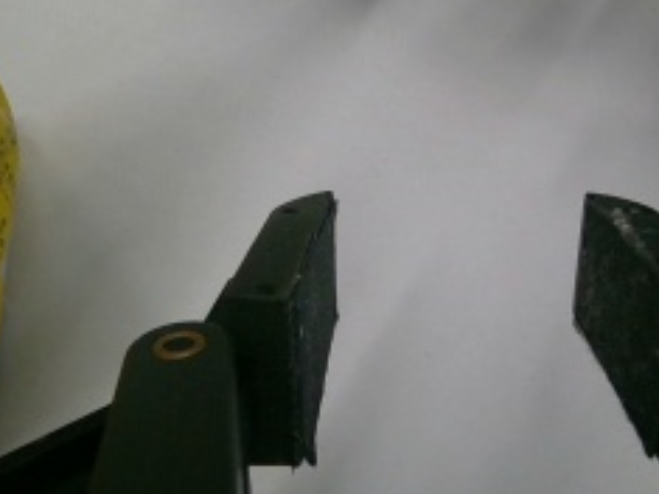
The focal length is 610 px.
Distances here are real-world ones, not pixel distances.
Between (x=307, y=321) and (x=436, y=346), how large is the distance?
0.10 metres

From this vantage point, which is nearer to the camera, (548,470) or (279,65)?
(548,470)

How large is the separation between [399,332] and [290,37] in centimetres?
11.2

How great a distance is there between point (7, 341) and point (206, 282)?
0.05 metres

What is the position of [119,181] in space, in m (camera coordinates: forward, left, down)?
(0.186, 0.061, -0.019)

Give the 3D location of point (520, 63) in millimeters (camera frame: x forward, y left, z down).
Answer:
(227, -74, -71)

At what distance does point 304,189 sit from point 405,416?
7.5 centimetres

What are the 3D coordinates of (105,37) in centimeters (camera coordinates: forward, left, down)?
(20.7, 7.3, -6.9)

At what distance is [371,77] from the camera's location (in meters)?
0.21

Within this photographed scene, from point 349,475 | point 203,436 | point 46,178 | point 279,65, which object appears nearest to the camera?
point 203,436

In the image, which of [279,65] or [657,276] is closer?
[657,276]

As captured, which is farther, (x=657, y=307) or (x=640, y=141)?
(x=640, y=141)

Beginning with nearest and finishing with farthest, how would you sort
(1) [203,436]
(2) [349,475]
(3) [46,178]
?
(1) [203,436]
(2) [349,475]
(3) [46,178]

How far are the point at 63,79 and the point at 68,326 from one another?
8.1cm

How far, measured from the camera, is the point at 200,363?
2.78 inches

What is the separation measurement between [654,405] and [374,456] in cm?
9.7

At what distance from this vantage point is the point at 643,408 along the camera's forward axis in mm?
78

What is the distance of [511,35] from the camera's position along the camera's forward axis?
0.762 ft

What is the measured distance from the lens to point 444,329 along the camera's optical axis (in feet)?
0.58

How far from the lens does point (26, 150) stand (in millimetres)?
186

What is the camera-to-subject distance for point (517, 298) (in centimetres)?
18.5

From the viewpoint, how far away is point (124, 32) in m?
0.21

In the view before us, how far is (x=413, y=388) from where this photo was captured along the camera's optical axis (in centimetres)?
16.9
